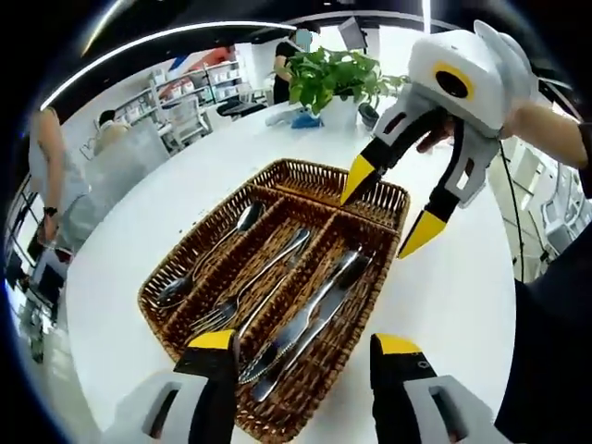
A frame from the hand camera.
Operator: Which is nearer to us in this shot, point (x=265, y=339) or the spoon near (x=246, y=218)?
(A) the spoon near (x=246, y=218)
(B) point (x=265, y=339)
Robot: (B)
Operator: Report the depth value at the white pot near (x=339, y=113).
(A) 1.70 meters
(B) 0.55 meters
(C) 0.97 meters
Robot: (B)
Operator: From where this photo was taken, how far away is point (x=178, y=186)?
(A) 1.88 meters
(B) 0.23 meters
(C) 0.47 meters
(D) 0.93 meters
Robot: (C)
